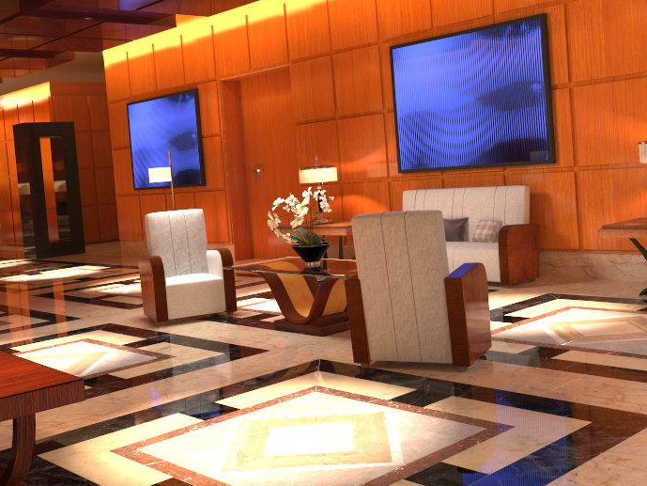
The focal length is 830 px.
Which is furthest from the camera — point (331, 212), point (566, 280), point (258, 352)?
point (331, 212)

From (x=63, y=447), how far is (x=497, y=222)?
532 centimetres

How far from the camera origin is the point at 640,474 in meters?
3.23

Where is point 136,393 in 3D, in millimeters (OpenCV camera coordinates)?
(-1117, 896, 4986)

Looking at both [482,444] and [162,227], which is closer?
[482,444]

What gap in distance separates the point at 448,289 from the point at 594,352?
1.08m

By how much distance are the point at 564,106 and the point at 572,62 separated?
0.42 m

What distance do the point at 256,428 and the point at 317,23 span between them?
7168 mm

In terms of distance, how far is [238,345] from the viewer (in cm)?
616

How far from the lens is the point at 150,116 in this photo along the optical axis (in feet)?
43.3

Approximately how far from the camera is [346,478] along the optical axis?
339 cm

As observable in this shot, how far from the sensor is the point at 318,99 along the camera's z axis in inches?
412

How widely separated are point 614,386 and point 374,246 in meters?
1.52

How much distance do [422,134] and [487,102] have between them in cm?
93

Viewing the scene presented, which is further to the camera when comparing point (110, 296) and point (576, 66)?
point (110, 296)

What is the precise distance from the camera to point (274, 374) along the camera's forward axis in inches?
205

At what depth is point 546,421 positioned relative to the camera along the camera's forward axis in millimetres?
3935

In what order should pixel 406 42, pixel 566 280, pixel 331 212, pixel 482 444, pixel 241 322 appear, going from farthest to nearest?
pixel 331 212, pixel 406 42, pixel 566 280, pixel 241 322, pixel 482 444

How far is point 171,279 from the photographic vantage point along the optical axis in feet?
24.1

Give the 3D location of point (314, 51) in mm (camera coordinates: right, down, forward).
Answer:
(-119, -2418, 10410)

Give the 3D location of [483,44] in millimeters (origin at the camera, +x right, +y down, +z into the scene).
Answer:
(1642, -2041, 8529)

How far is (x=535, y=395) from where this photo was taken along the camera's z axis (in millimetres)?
4367

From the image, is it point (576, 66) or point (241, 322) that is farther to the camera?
point (576, 66)
